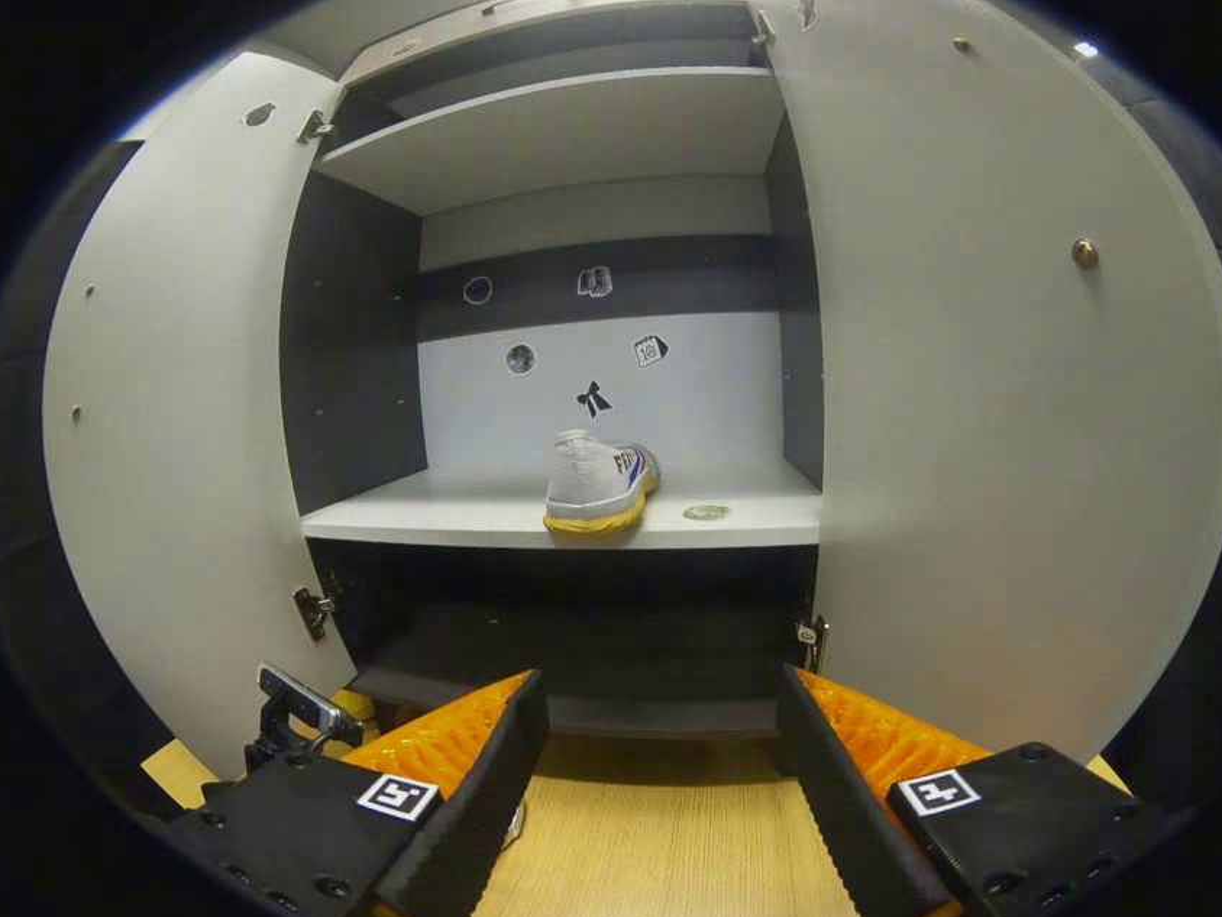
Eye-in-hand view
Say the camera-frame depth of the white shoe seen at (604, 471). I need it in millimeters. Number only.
286
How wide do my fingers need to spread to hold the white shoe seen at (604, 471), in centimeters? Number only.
6.4
